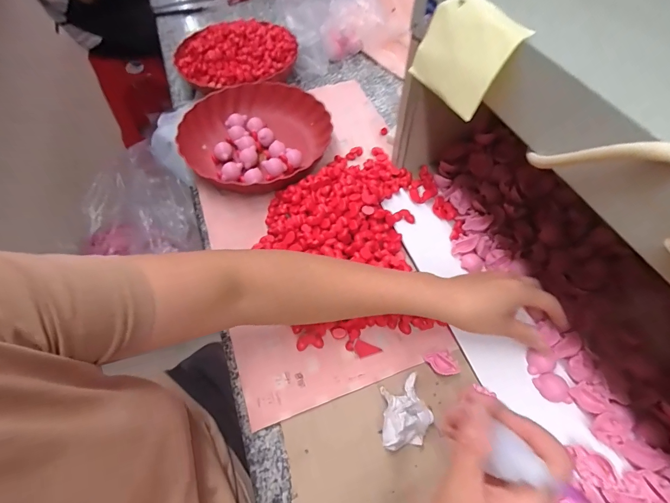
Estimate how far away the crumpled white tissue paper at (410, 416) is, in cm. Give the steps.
Edges: (413, 372), (413, 445)
Real size ≈ 7.7 cm
Apparent size = 445 − 372 = 73 px
Focal length ≈ 340 px
Depth = focal length × real size ÷ apparent size = 340 × 7.7 ÷ 73 = 35.9 cm
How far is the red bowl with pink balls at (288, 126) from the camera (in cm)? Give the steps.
Edges: (175, 138), (331, 138)
Real size ≈ 25.9 cm
Apparent size = 331 − 175 = 156 px
Depth = focal length × real size ÷ apparent size = 340 × 25.9 ÷ 156 = 56.4 cm
